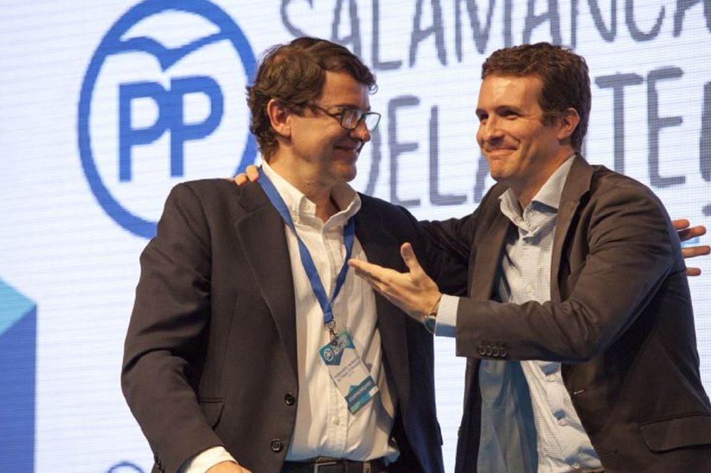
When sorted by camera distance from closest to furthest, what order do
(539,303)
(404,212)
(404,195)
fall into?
(539,303), (404,212), (404,195)

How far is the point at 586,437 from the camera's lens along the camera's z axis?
5715 mm

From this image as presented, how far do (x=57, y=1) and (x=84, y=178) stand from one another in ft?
2.64

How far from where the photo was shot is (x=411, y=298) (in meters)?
5.40

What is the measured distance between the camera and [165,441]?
17.6 feet

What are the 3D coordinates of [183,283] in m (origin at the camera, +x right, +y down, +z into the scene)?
(-0.41, 0.11, 5.64)

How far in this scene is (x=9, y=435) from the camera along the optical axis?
913 cm

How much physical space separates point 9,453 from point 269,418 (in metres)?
3.68

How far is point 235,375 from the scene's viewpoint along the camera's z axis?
5672mm

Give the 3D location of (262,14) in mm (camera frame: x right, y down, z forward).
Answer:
(-344, -823, 8828)

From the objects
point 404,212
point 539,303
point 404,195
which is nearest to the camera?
point 539,303

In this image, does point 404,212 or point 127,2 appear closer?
point 404,212

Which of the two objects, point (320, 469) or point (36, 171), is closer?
point (320, 469)

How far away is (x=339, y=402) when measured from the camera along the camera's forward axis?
18.9ft

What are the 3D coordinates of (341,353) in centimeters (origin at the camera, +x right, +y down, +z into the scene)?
(-3, 28, 582)

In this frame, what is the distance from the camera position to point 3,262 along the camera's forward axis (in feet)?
30.7

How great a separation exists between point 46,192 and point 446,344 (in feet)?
6.63

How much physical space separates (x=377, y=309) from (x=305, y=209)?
0.32 metres

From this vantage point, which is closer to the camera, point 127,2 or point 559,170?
point 559,170

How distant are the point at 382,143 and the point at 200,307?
9.20ft

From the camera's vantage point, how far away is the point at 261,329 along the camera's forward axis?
5.72 metres

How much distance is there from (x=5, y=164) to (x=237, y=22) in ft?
4.05

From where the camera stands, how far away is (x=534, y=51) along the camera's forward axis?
6.44 m
